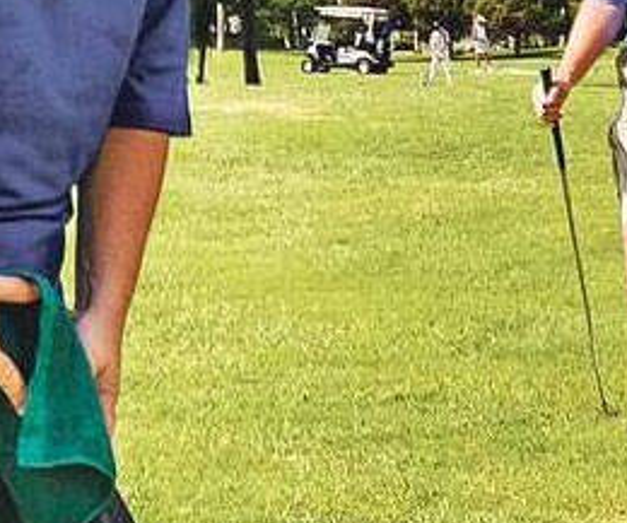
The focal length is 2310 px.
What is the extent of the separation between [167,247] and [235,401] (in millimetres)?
5924

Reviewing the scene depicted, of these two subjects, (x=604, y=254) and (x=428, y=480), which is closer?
(x=428, y=480)

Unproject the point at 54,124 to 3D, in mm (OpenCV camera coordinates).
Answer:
(-332, -176, 2998)

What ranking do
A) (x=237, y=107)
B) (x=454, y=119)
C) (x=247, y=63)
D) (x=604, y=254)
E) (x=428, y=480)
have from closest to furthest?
1. (x=428, y=480)
2. (x=604, y=254)
3. (x=454, y=119)
4. (x=237, y=107)
5. (x=247, y=63)

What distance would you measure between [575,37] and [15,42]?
5959 mm

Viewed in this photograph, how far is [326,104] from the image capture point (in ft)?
100

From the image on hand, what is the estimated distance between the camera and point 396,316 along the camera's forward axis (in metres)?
11.4

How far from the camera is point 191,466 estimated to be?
7.63 m

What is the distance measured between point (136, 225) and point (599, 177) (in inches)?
633

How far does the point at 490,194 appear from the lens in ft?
57.8

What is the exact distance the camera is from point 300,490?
721 cm

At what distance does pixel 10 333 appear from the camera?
3.01 m

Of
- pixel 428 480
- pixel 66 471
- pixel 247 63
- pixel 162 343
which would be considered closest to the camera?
pixel 66 471

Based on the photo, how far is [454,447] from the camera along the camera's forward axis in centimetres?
801

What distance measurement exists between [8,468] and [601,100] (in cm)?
2762

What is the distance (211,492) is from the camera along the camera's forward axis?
282 inches

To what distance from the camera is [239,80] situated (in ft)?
170

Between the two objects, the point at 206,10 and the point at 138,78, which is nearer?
the point at 138,78

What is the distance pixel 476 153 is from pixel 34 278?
18.2m

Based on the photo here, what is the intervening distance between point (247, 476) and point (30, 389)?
4560 mm

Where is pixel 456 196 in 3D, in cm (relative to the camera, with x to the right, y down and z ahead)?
(109, -49, 1749)

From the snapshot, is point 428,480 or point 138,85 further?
point 428,480

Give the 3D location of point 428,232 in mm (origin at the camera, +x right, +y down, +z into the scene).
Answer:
(758, -192, 15311)
